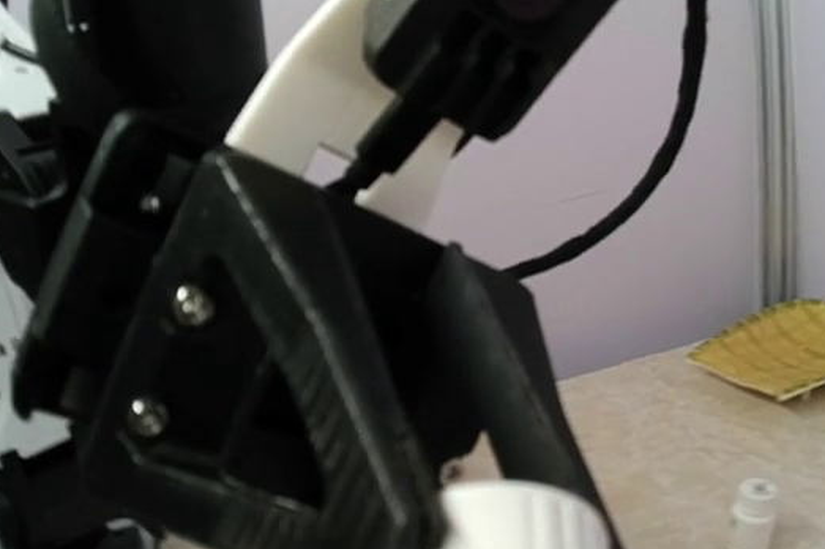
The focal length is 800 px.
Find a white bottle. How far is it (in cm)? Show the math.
Location: (754, 513)
Edges: (731, 517), (775, 521)
Span in the image = √((775 - 731)² + (521 - 517)²) = 44 px
Physical span ≈ 3.0 cm
Distance = focal length × physical span / span in the image = 800 × 3.0 / 44 = 54.5 cm
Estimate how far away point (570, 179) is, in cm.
82.7
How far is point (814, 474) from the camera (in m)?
0.61
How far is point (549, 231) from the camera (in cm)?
83.4
